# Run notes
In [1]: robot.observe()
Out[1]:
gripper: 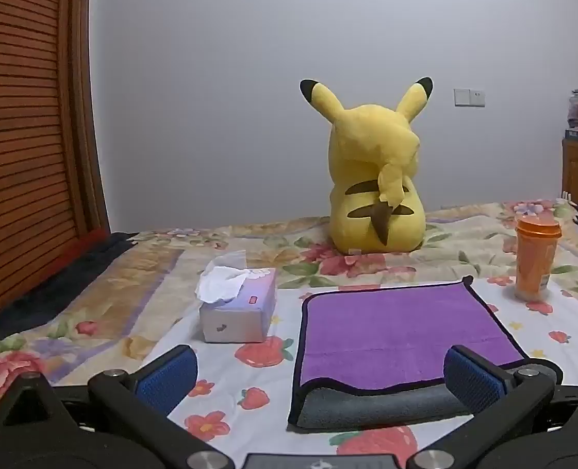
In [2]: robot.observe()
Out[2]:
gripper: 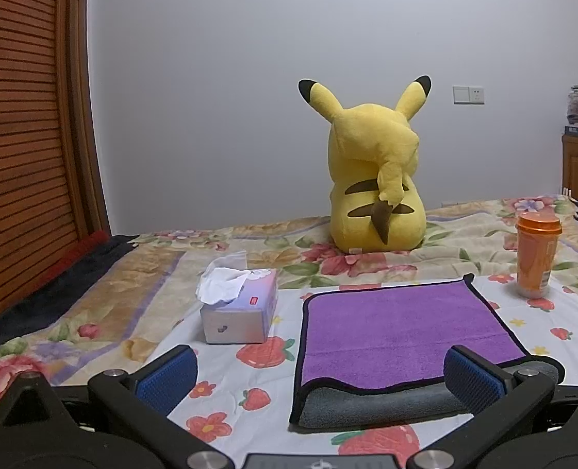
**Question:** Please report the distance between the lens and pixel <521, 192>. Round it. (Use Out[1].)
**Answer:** 1.83 meters

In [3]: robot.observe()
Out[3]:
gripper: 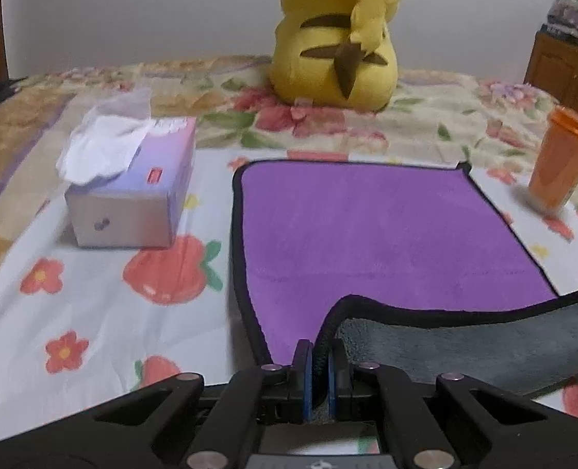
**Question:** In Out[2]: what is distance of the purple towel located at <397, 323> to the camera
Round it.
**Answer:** 0.53 meters

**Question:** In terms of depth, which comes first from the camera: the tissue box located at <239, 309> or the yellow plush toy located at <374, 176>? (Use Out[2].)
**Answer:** the tissue box

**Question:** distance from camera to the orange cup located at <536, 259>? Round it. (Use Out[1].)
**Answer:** 0.53 meters

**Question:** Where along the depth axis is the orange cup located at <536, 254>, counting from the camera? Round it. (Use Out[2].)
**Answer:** 0.53 meters

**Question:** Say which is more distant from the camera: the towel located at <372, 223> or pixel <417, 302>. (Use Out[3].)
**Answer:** the towel located at <372, 223>

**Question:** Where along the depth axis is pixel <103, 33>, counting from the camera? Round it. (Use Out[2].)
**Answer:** 1.74 meters

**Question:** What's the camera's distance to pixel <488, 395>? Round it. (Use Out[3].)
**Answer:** 0.08 meters

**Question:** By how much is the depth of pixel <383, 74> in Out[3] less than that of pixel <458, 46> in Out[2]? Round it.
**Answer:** 1.03 meters

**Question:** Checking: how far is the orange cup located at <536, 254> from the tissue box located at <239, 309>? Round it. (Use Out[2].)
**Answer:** 0.47 meters

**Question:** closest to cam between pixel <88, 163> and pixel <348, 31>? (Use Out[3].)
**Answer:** pixel <88, 163>

